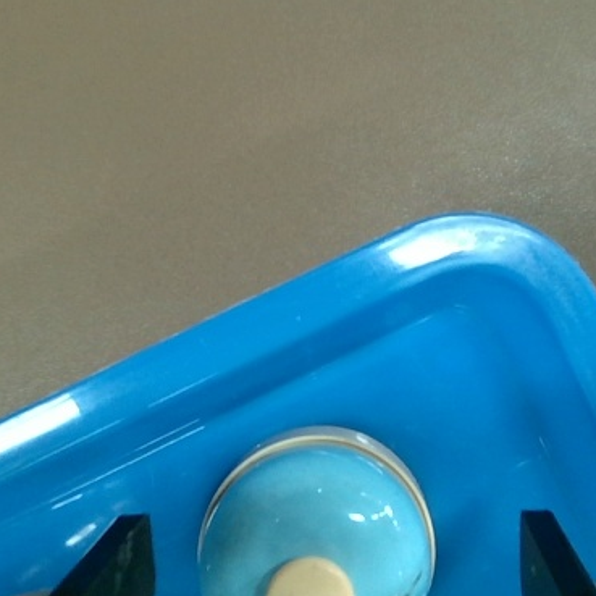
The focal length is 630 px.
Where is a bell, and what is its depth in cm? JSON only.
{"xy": [315, 558], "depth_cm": 14.0}
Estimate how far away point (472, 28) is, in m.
0.193
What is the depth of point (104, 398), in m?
0.151
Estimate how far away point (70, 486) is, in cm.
17.7
